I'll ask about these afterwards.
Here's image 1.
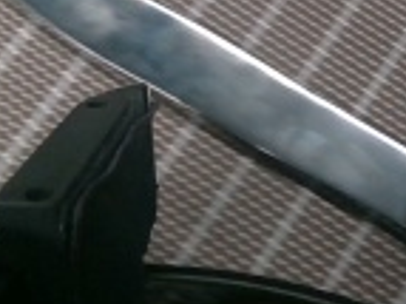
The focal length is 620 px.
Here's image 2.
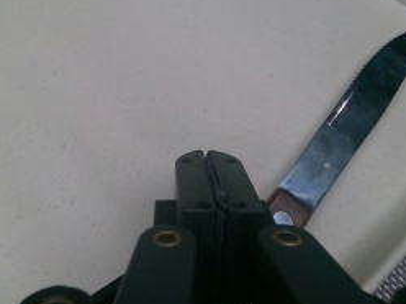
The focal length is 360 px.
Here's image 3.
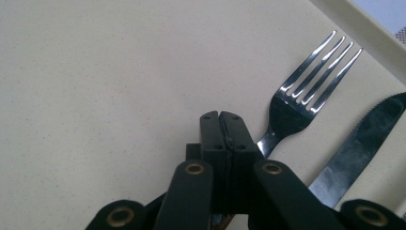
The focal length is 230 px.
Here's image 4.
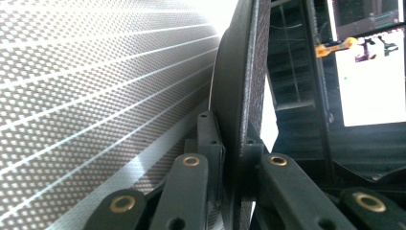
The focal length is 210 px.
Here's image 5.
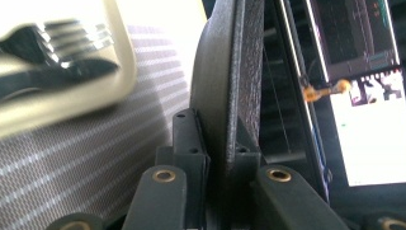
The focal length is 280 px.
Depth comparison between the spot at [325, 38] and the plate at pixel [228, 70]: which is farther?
The spot at [325, 38].

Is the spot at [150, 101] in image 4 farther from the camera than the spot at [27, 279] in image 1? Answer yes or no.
Yes.

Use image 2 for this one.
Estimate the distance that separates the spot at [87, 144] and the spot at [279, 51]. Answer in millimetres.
84 mm.

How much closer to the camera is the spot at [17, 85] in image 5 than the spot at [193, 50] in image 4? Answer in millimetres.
57 mm.

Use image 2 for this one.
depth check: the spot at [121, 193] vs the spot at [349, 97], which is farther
The spot at [349, 97].

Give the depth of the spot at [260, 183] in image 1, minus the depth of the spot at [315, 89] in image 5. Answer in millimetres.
-1202 mm.

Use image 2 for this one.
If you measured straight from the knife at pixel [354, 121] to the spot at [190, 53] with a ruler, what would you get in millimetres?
66 mm.

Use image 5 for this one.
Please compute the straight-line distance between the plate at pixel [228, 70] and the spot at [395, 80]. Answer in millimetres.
1686 mm.

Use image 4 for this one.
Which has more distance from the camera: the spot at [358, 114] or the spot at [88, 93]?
The spot at [358, 114].

